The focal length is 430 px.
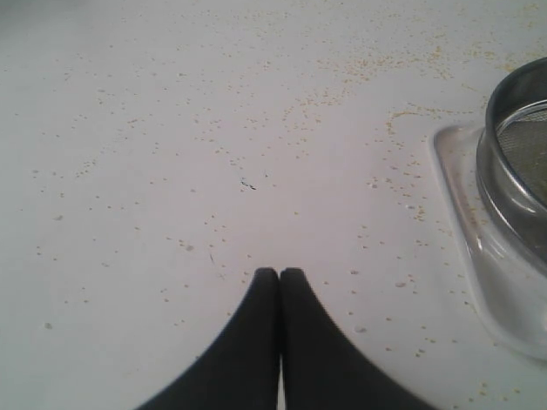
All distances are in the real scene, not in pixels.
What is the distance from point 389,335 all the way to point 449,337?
1.26 inches

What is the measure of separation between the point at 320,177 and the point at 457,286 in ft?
0.40

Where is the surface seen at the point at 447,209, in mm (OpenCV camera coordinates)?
(119, 3, 297)

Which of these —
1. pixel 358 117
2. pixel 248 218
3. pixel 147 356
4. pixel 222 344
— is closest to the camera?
pixel 222 344

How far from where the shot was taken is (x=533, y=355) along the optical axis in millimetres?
226

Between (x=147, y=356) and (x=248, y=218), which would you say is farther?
(x=248, y=218)

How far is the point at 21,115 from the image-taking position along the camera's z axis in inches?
15.60

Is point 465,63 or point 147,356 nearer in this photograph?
point 147,356

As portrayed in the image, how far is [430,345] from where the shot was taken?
23.5cm

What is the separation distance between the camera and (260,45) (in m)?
0.47

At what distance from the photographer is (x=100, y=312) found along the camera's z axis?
25.5 cm

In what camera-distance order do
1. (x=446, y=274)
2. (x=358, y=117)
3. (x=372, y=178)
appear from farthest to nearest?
(x=358, y=117) → (x=372, y=178) → (x=446, y=274)

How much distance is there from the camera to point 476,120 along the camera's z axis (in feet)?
1.18

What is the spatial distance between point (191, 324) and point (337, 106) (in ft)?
0.77

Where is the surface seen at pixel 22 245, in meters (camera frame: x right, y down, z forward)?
(-0.168, 0.027, 0.290)

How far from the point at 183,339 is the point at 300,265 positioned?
3.24 inches

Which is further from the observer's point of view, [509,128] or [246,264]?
[509,128]

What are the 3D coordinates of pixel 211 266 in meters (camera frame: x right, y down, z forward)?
(-0.039, 0.039, 0.274)

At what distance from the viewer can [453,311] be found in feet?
0.81

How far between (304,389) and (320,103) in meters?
0.35

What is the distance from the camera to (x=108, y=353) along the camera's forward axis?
0.24 meters

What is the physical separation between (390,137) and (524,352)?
186mm

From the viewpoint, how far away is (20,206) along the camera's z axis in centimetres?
31.6
